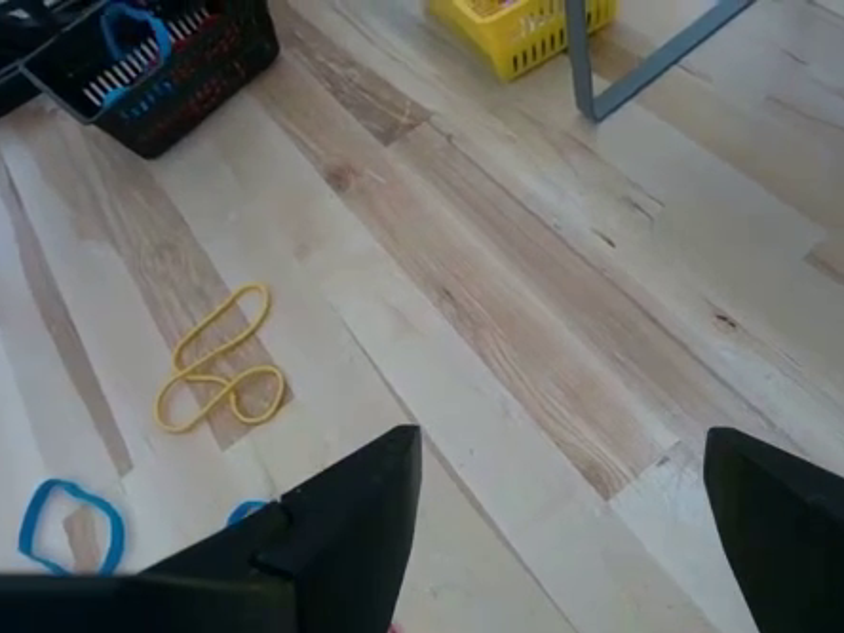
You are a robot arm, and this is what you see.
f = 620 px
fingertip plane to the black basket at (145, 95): 336 mm
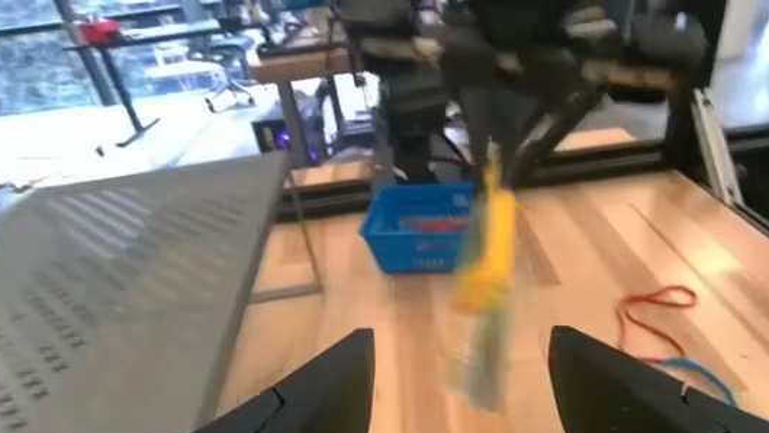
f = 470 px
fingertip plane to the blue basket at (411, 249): 370 mm
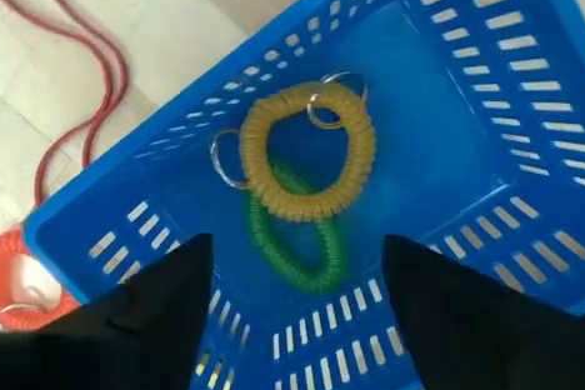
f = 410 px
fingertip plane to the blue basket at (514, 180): 50 mm
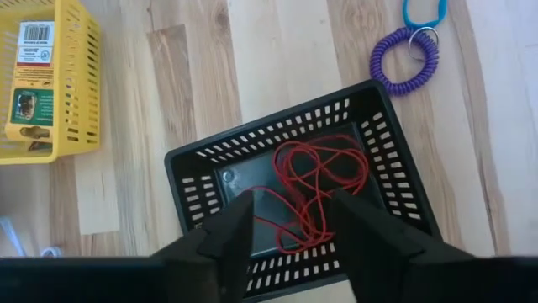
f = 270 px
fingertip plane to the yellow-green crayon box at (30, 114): 149 mm
